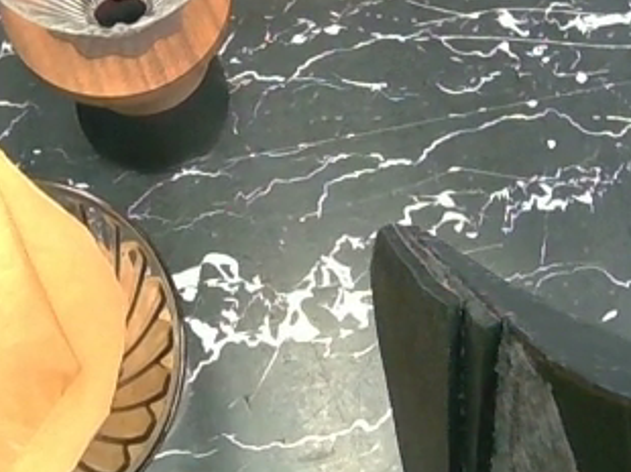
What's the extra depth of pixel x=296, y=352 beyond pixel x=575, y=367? Around 0.364 m
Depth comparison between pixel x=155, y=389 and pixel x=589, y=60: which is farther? Pixel x=589, y=60
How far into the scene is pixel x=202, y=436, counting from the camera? Around 0.435 m
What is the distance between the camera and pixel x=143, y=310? Around 0.254 m
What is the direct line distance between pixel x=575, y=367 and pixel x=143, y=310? Around 0.188 m
